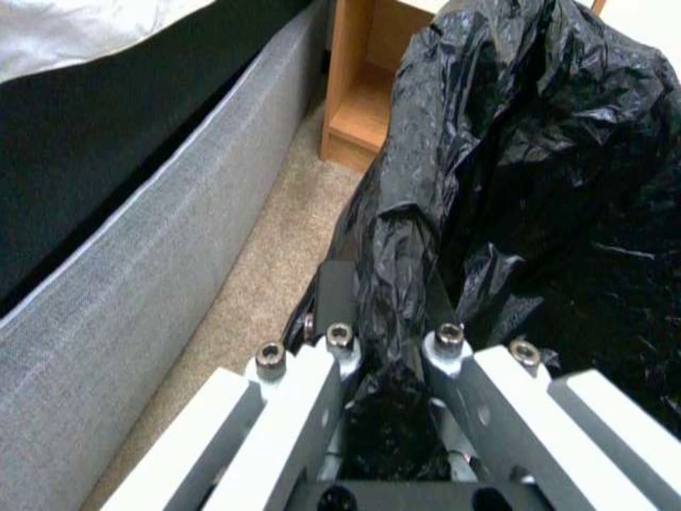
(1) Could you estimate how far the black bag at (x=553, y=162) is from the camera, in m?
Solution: Maybe 0.172 m.
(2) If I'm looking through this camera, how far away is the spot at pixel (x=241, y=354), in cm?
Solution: It's 48.1 cm away.
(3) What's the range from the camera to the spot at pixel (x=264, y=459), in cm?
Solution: The depth is 6.5 cm.
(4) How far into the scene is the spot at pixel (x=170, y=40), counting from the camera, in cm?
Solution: 34.4 cm, roughly.
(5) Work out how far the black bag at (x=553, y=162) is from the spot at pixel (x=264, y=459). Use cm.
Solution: It comes to 17.3 cm.
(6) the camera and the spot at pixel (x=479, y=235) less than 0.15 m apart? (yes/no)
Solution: no
